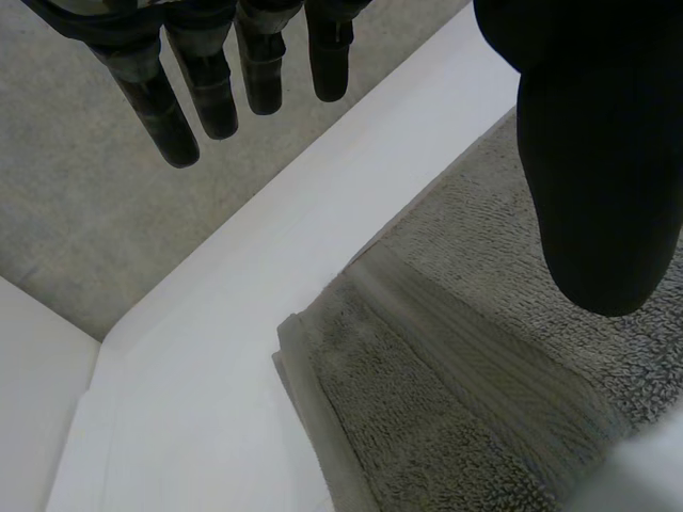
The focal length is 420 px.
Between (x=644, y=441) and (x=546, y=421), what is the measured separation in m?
0.030

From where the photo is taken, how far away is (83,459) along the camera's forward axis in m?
0.379

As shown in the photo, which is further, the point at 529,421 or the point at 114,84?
the point at 114,84

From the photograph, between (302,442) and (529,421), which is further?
(302,442)

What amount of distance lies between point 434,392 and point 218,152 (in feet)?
1.868

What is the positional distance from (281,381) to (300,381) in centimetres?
2.9

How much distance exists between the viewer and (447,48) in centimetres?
59.6

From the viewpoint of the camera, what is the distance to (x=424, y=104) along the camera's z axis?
485mm

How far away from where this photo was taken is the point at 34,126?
550 mm

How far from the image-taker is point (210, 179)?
2.145 ft

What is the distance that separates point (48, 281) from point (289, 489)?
57.4cm

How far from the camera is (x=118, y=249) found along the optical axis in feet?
2.080

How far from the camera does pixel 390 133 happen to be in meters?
0.487

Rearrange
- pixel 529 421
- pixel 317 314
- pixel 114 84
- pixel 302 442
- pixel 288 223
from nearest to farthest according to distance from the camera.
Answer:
pixel 529 421 → pixel 302 442 → pixel 317 314 → pixel 288 223 → pixel 114 84

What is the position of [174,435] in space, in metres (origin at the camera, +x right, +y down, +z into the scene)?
(-0.126, 0.132, 0.312)

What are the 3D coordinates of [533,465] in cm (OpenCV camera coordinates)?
(7.0, 7.6, 15.4)

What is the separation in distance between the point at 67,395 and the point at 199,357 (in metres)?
0.238

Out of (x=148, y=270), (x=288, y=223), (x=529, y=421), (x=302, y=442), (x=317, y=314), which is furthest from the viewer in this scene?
(x=148, y=270)

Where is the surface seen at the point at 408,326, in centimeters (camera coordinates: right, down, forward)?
(3.3, 3.4, 21.0)

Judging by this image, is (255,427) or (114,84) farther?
(114,84)

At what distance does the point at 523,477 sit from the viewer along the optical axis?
15.3 centimetres

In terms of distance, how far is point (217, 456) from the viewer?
26.7cm

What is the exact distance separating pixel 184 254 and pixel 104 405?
283mm
